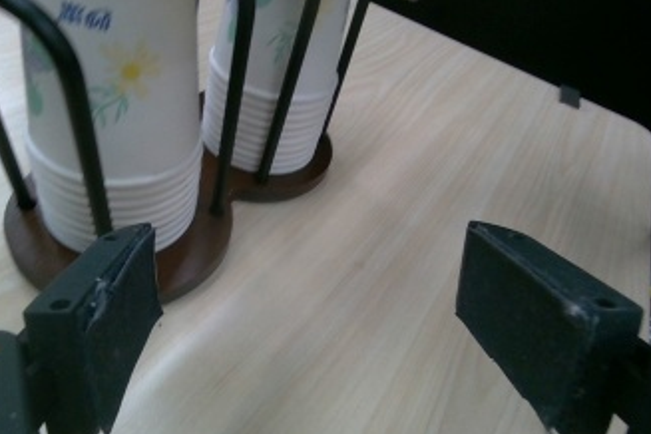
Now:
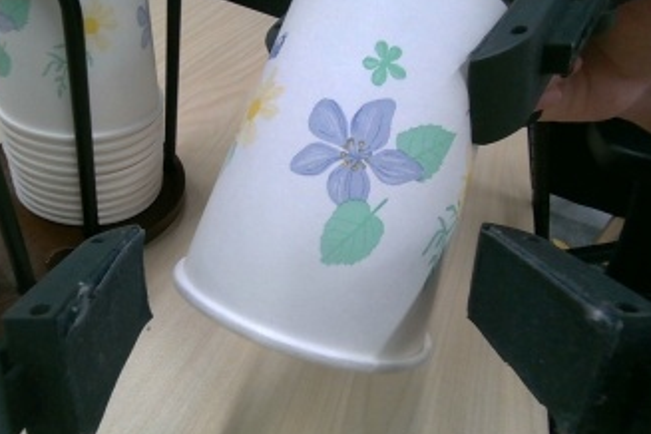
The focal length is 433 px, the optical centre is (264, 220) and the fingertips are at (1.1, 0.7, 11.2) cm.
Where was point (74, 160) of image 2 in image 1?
[270, 115]
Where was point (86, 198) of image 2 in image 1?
[268, 149]
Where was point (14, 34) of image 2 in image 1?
[257, 10]
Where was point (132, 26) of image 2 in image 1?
[339, 14]
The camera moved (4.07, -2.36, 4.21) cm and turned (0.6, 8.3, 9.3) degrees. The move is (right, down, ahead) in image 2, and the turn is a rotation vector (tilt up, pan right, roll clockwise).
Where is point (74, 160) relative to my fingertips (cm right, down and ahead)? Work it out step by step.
Same point in image 1: (270, 115)
Lens distortion: small
Corrected for the turn = (270, 115) rotated by (-0.6, -8.3, -9.3) degrees = (190, 124)
Shift in x = 190 − 74 = 116 px
Pixels from centre = 190 − 264 = -74 px
Depth = (focal length × move right − pixels from centre × move ahead) / shift = (433 × 4.07 − (-74) × 4.21) / 116 = (1762.31 − (-311.54)) / 116 = 2073.85 / 116 = 17.9 cm
Right of the camera = (x − centre x) × depth / focal length = (74 − 264) × 17.9 / 433 = -7.9 cm
Down from the camera = (y − centre y) × depth / focal length = (160 − 220) × 17.9 / 433 = -2.5 cm
From the fingertips = (right, down, depth) − fingertips = (-7.9, -2.5, 17.9) − (1.1, 0.7, 11.2) = (-9.0, -3.2, 6.7) cm
Between the fingers? no
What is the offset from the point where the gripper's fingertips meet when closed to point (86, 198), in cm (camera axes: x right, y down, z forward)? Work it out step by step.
Same point in image 1: (268, 149)
Lens distortion: small
Corrected for the turn = (268, 149) rotated by (-0.6, -8.3, -9.3) degrees = (194, 158)
Shift in x = 194 − 86 = 108 px
Pixels from centre = 194 − 264 = -70 px
Depth = (focal length × move right − pixels from centre × move ahead) / shift = (433 × 4.07 − (-70) × 4.21) / 108 = (1762.31 − (-294.7)) / 108 = 2057.01 / 108 = 19.0 cm
Right of the camera = (x − centre x) × depth / focal length = (86 − 264) × 19.0 / 433 = -7.8 cm
Down from the camera = (y − centre y) × depth / focal length = (198 − 220) × 19.0 / 433 = -1.0 cm
From the fingertips = (right, down, depth) − fingertips = (-7.8, -1.0, 19.0) − (1.1, 0.7, 11.2) = (-8.9, -1.7, 7.8) cm
Between the fingers? no
